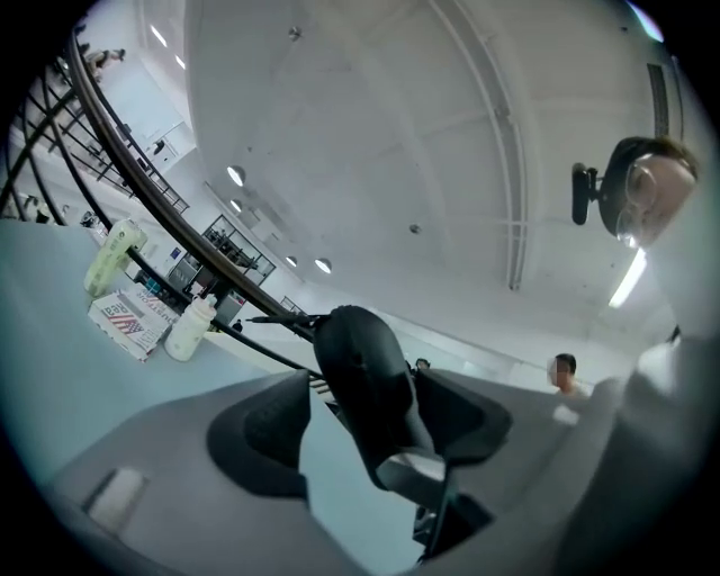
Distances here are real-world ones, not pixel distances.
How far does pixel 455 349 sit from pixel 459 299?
6.356 feet

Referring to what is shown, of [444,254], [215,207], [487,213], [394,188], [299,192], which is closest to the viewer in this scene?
[487,213]

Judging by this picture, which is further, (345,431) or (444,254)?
(444,254)

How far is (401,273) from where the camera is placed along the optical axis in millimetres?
4425

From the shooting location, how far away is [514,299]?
2.58 m

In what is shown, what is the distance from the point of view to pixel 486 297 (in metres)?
2.93

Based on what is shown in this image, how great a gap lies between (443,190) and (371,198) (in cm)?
154.6

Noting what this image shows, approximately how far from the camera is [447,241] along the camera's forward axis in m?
3.12

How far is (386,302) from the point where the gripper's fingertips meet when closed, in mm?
4202

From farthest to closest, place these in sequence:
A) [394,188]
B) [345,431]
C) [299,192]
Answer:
[299,192] > [394,188] > [345,431]

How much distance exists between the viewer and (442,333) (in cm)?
306.3

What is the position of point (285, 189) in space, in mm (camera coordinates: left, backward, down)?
(2474, -4526, -3029)

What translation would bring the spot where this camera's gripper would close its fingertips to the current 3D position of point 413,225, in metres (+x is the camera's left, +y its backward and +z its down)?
(-0.744, -2.395, -1.020)

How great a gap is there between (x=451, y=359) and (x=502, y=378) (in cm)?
144.0

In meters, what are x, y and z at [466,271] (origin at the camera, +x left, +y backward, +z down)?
(-2.216, -3.389, -0.343)

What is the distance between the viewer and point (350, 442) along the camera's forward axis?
54.3 centimetres

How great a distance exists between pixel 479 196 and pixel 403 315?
9.076ft

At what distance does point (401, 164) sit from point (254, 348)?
3.10 m

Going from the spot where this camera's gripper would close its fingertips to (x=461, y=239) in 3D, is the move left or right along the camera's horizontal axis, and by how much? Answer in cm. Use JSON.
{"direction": "right", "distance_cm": 180.0}

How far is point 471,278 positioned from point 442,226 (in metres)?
1.33

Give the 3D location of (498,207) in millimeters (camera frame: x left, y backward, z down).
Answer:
(-1981, -1988, -1185)

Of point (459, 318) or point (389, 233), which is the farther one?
point (389, 233)

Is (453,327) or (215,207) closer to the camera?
(453,327)

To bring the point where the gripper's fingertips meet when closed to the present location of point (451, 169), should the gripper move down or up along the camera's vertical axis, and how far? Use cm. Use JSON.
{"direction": "up", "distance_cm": 177.9}

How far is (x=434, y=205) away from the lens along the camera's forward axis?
8.807ft

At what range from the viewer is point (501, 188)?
5.788 feet

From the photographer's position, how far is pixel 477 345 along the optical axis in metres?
2.59
